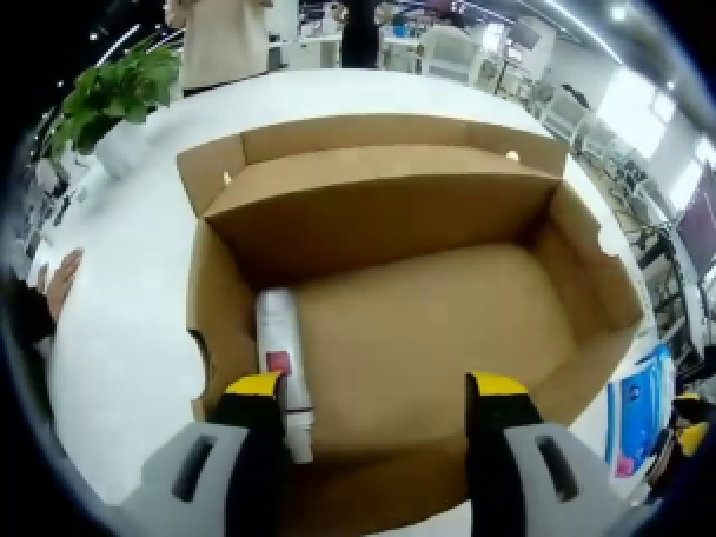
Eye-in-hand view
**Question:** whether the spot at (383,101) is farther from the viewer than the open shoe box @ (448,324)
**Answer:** yes

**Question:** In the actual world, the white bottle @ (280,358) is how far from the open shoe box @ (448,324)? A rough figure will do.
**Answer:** The Euclidean distance from the white bottle @ (280,358) to the open shoe box @ (448,324) measures 124 millimetres.

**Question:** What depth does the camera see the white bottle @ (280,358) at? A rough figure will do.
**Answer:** The range from the camera to the white bottle @ (280,358) is 136 millimetres.

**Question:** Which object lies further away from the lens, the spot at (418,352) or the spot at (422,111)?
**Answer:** Out of the spot at (418,352) and the spot at (422,111), the one further from the camera is the spot at (422,111).

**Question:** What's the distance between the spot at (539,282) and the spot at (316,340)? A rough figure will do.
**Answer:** The Euclidean distance from the spot at (539,282) to the spot at (316,340) measures 219 millimetres.

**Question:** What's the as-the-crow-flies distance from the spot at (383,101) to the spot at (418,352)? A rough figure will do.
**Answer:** From the spot at (383,101) to the spot at (418,352) it is 473 millimetres.

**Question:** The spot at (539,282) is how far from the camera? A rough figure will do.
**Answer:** Relative to the camera, the spot at (539,282) sits at a depth of 198 millimetres.

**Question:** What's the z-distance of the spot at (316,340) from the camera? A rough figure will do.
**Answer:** From the lens, the spot at (316,340) is about 160 millimetres away.

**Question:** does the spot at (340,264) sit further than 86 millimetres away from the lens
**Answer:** yes

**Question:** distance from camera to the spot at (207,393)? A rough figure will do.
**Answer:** The distance from the camera to the spot at (207,393) is 74 millimetres.

